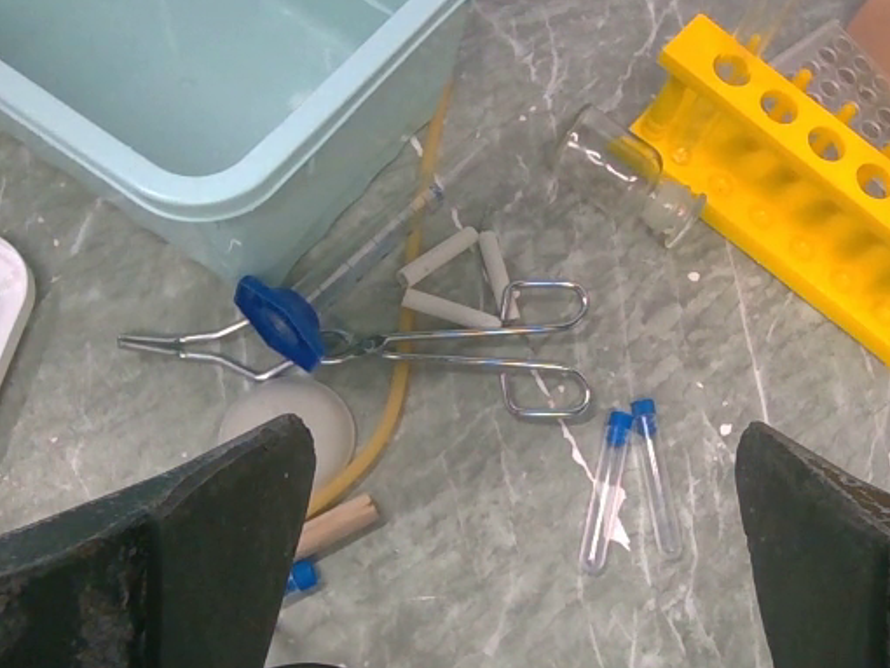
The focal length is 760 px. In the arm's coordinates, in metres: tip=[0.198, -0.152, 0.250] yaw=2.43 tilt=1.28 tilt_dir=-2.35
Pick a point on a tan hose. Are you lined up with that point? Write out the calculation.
Tan hose: pixel (383, 436)
Going straight down, the gripper lands at: (434, 560)
Offset right in the picture ≈ -0.030 m
Offset up in the picture ≈ 0.060 m
Picture right, in the arm's axes = (cos(yaw), sin(yaw)) = (cos(2.43), sin(2.43)) = (-0.757, 0.653)
Picture up, in the arm's axes = (-sin(yaw), cos(yaw)) = (-0.653, -0.757)
Move = offset right × picture right + offset up × picture up = -0.030 × (-0.757, 0.653) + 0.060 × (-0.653, -0.757) = (-0.016, -0.065) m
Goal = tip + move = (0.198, -0.152) + (-0.016, -0.065) = (0.182, -0.217) m
Distance to move = √((-0.016)² + (-0.065)²) = 0.067 m
Lined up (within 0.02 m)? 0.067 ≥ 0.02, so no
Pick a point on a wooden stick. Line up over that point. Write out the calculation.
Wooden stick: pixel (339, 527)
Going straight down, the gripper lands at: (434, 560)
Offset right in the picture ≈ -0.047 m
Offset up in the picture ≈ 0.013 m
Picture right, in the arm's axes = (cos(yaw), sin(yaw)) = (cos(2.43), sin(2.43)) = (-0.757, 0.653)
Picture up, in the arm's axes = (-sin(yaw), cos(yaw)) = (-0.653, -0.757)
Move = offset right × picture right + offset up × picture up = -0.047 × (-0.757, 0.653) + 0.013 × (-0.653, -0.757) = (0.027, -0.041) m
Goal = tip + move = (0.198, -0.152) + (0.027, -0.041) = (0.225, -0.193) m
Distance to move = √(0.027² + (-0.041)²) = 0.049 m
Lined up before moving (within 0.02 m)? 0.049 ≥ 0.02, so no
